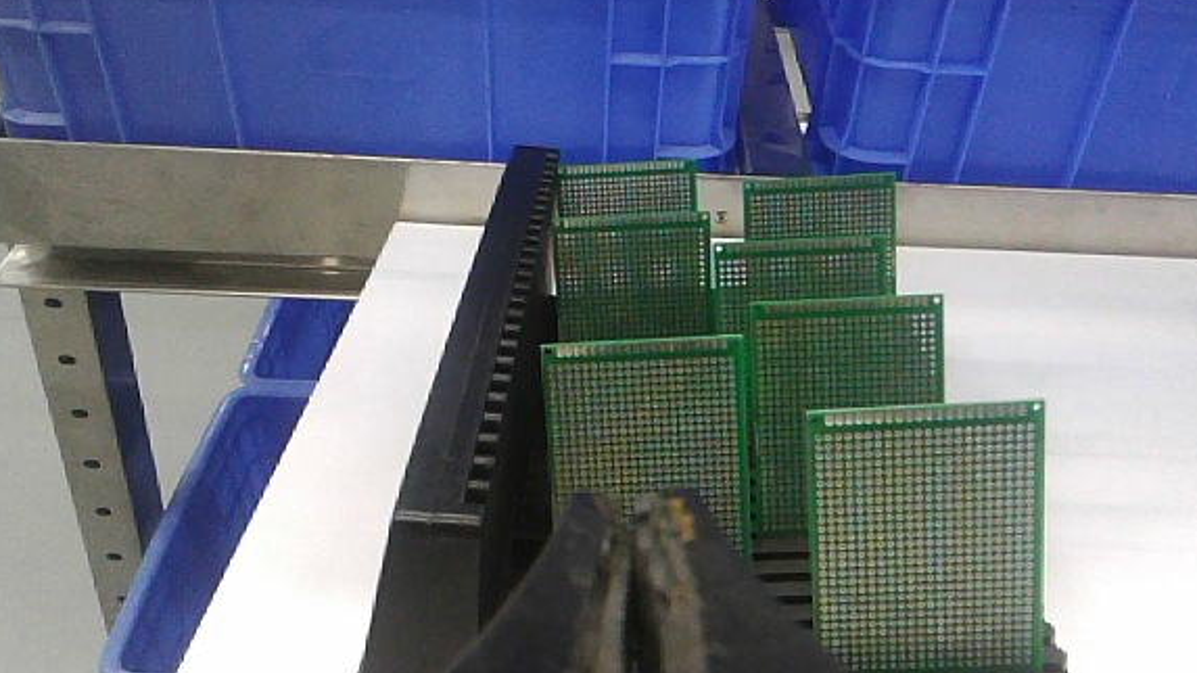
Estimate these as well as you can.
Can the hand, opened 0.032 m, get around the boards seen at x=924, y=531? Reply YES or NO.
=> NO.
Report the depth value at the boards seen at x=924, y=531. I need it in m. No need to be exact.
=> Depth: 0.27 m.
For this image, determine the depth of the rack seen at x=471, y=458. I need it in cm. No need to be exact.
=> 24 cm.
